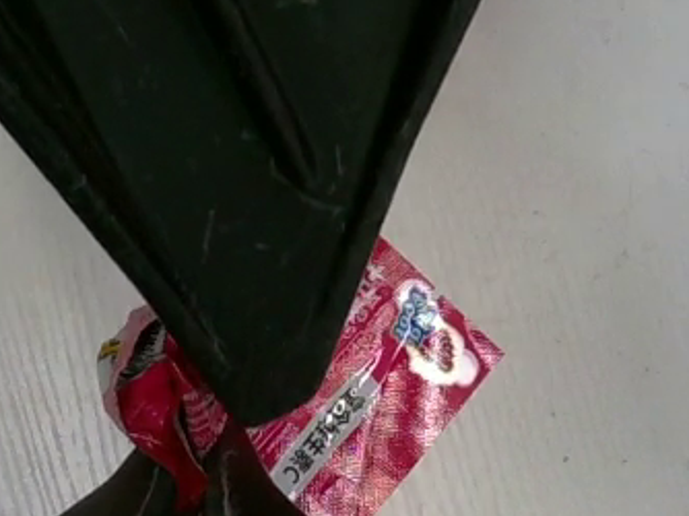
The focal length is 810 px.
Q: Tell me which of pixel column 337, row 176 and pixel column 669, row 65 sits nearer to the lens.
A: pixel column 337, row 176
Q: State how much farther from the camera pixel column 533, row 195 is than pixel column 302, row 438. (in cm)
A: 10.6 cm
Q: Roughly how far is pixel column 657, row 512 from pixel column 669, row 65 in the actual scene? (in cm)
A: 13.6 cm
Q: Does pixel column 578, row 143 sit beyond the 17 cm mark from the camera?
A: yes
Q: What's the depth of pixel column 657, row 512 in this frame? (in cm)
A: 24.9 cm
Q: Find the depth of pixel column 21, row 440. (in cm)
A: 23.1 cm
